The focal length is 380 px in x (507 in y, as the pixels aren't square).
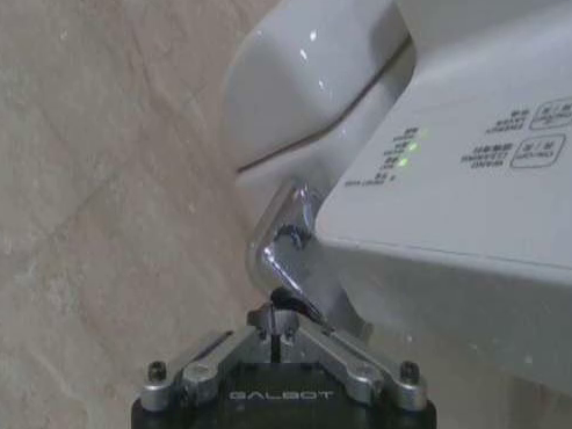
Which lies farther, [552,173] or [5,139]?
[5,139]

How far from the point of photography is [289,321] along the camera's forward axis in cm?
17.4

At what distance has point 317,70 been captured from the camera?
215 millimetres

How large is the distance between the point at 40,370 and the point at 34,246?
73mm

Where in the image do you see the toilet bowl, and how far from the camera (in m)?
(312,80), 0.215 m

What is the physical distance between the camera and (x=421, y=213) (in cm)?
12.5

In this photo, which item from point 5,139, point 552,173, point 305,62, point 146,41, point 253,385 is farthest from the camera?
point 146,41

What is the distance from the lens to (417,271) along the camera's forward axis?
118 mm

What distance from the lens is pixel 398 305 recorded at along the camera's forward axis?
13.4cm

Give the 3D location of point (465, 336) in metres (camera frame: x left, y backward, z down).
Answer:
(-0.054, -0.117, 0.028)

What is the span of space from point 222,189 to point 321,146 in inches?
6.35

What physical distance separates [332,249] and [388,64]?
0.394ft

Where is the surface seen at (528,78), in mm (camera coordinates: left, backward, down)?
(-87, -138, -37)

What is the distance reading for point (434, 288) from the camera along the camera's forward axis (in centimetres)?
11.6

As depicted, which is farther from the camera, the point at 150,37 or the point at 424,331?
the point at 150,37

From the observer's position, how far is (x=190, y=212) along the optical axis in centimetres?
34.3

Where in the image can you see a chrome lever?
(283, 235)

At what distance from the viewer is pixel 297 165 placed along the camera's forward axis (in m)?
0.24

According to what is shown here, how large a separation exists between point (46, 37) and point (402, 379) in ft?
1.08
